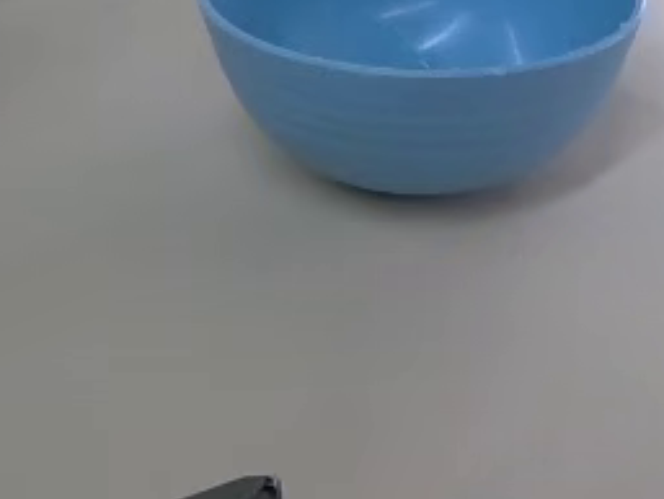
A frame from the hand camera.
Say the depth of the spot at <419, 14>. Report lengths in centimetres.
36.0 centimetres.

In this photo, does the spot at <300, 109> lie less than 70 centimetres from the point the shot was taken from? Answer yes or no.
Yes.

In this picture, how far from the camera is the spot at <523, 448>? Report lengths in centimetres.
21.8 centimetres.

